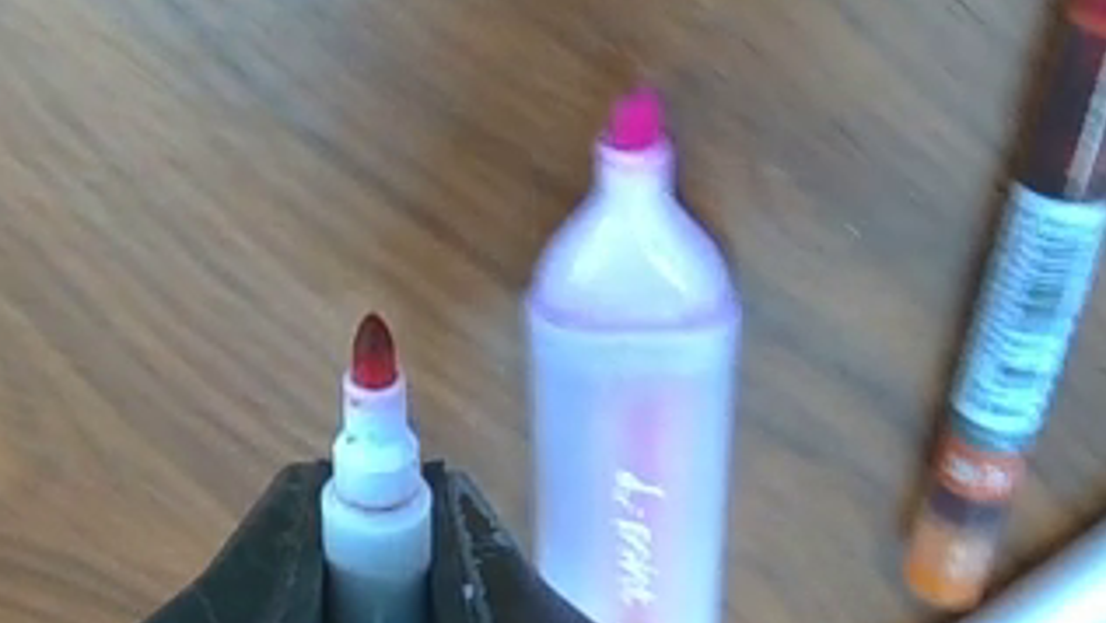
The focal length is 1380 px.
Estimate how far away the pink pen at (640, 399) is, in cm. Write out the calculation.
Real span ≈ 2.4 cm
Opposite edges: (530, 399), (733, 399)
Span in pixels = 733 - 530 = 203 px
Distance from the camera = focal length × real span / span in pixels = 1380 × 2.4 / 203 = 16.3 cm
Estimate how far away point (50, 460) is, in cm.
19.3
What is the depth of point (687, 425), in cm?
15.9
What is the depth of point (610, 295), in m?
0.153
